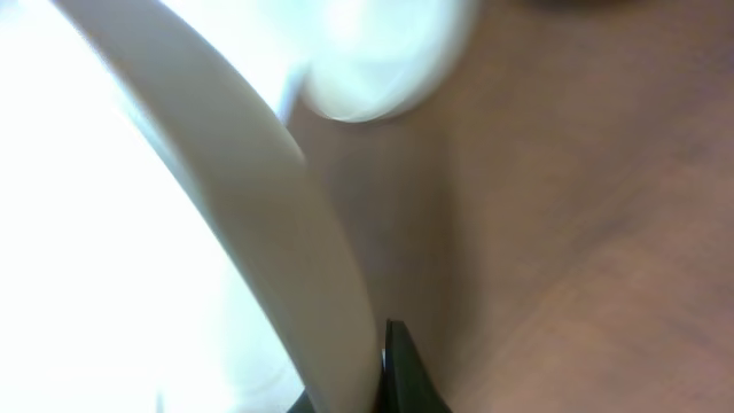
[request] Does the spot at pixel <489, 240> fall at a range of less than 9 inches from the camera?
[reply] No
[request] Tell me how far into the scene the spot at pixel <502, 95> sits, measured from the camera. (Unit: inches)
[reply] 10.7 inches
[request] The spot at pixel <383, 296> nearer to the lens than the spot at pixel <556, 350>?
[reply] No
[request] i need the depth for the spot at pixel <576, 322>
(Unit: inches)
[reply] 9.1 inches
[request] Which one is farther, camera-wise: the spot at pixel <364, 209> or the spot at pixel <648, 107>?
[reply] The spot at pixel <364, 209>
